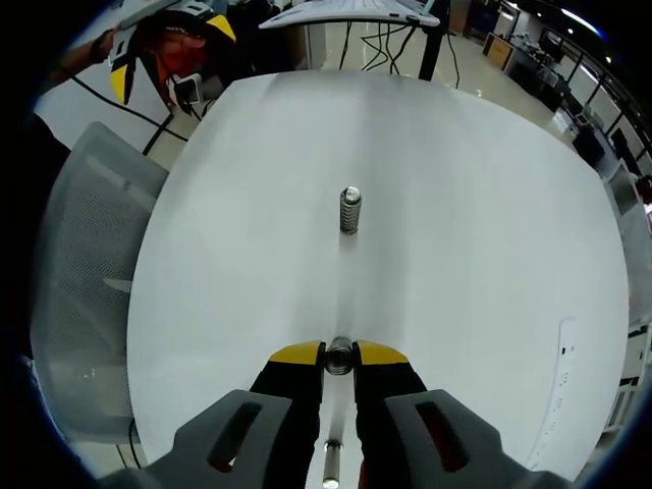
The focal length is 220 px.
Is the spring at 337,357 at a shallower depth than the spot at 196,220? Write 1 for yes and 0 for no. 1
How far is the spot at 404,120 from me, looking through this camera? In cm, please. 25.1
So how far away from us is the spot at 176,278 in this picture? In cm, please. 18.4
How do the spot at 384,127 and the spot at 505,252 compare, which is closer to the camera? spot at 505,252
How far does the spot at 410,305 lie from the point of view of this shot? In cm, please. 17.3
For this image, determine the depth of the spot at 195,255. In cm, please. 19.2
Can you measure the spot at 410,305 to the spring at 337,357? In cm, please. 9.3
